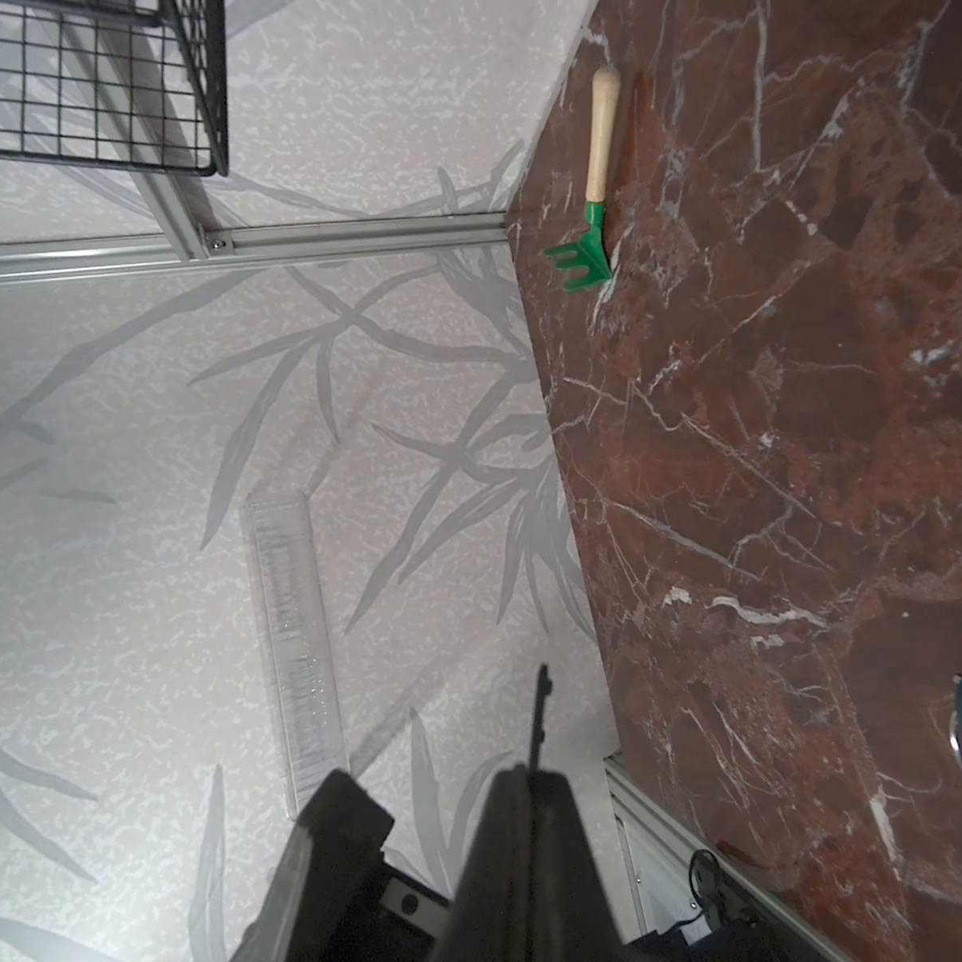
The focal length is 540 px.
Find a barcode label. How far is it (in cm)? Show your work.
Pixel: (284, 572)
Edge pixels: (263, 658), (328, 648)
Apparent size = √((328 - 263)² + (658 - 648)²) = 66 px
Real size ≈ 7.7 cm
Distance = focal length × real size / apparent size = 540 × 7.7 / 66 = 63.0 cm
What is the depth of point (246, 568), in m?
0.67
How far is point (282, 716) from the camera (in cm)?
66.3
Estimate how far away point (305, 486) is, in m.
0.69
